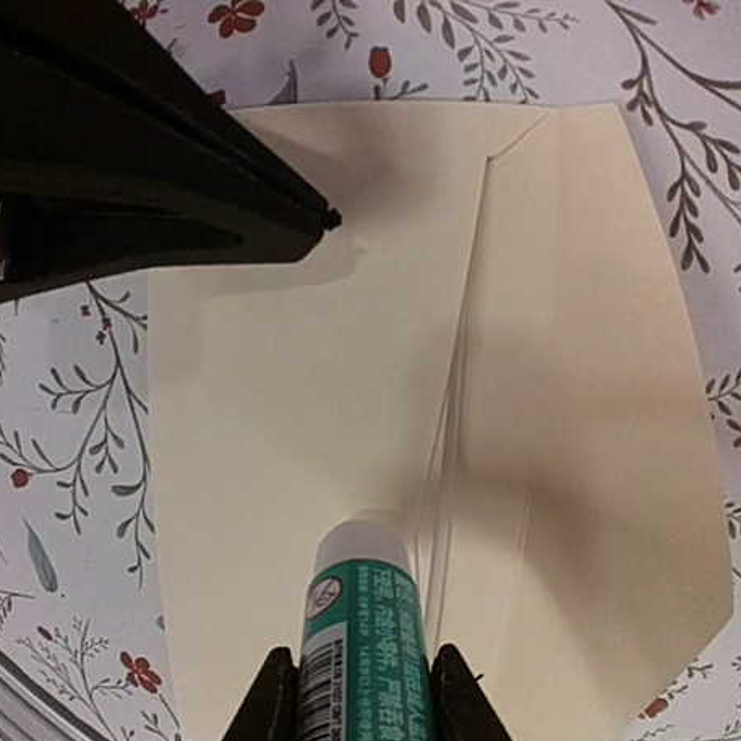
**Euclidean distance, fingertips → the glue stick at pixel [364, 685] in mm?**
22 mm.

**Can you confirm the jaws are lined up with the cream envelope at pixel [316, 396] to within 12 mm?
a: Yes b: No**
b

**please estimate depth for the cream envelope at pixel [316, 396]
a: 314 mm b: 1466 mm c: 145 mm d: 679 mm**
c

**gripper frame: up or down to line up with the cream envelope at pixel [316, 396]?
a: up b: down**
a

